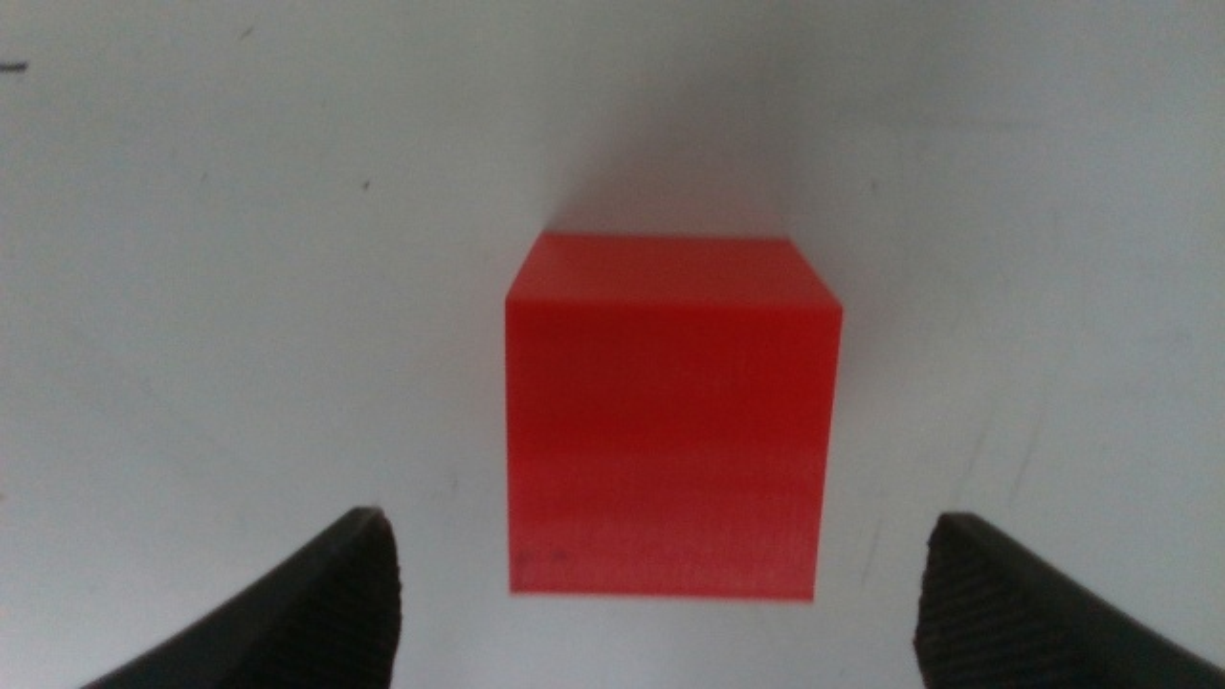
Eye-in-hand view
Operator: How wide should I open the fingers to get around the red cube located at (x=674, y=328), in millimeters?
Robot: Best guess: 49 millimeters.
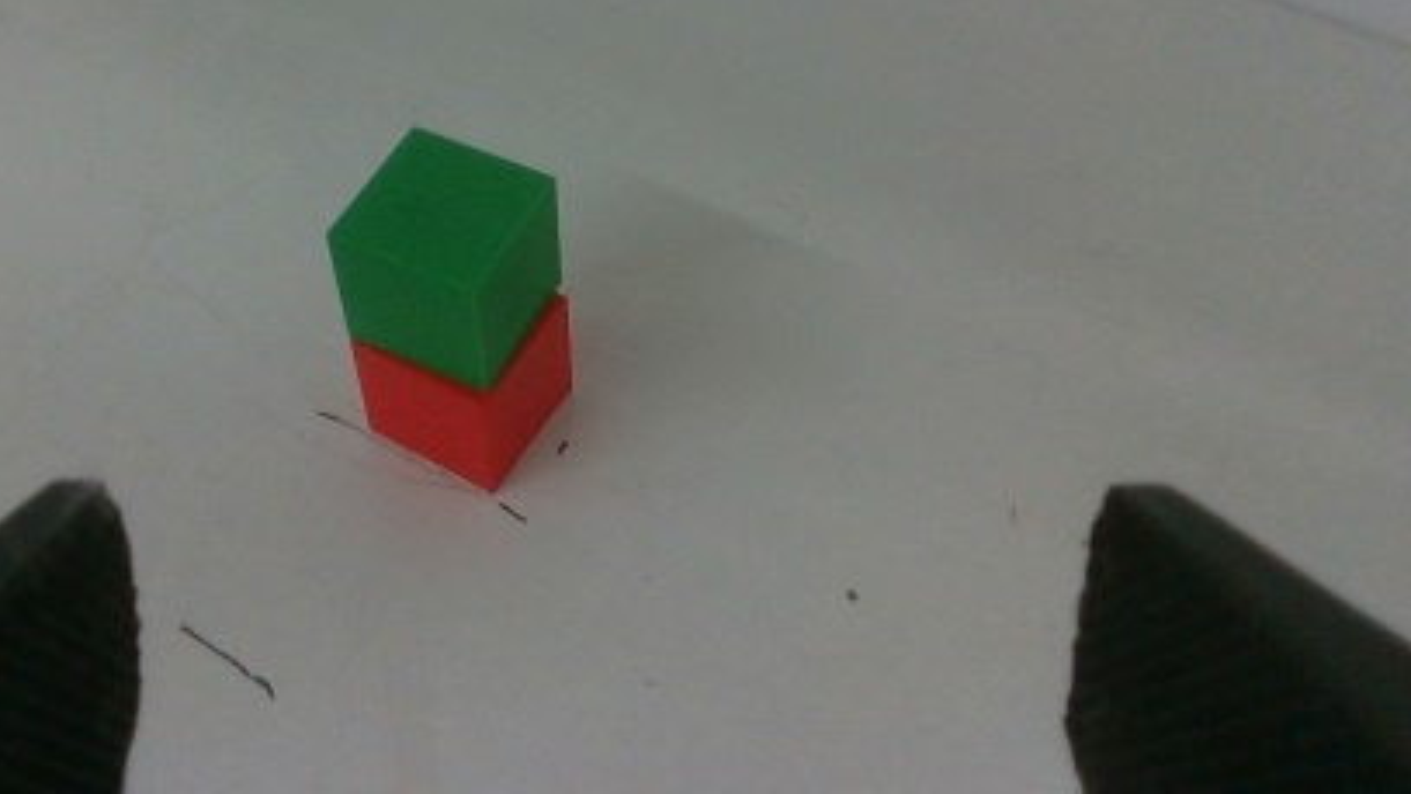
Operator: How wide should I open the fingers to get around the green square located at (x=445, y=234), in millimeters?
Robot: Best guess: 69 millimeters.
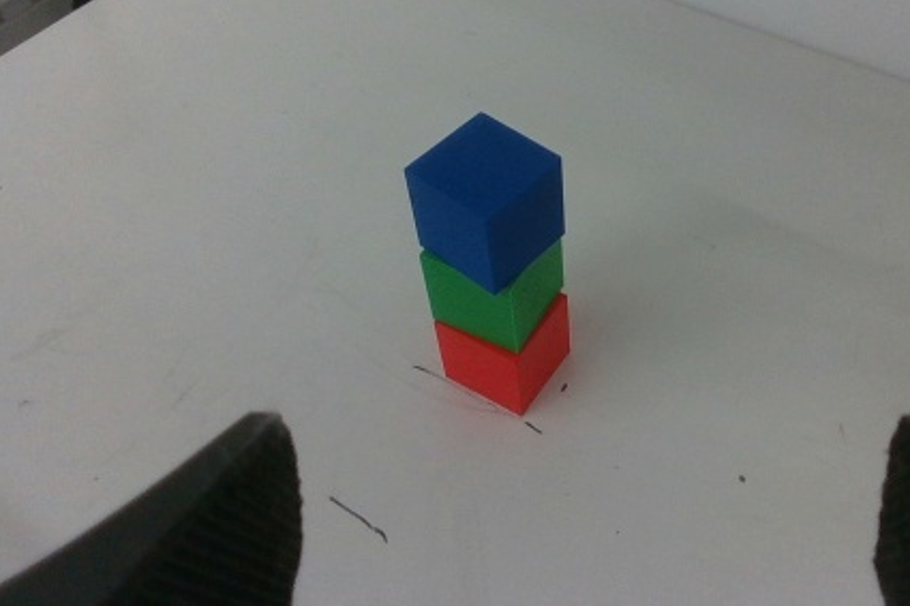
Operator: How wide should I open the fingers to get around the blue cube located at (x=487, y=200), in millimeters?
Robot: Best guess: 69 millimeters.
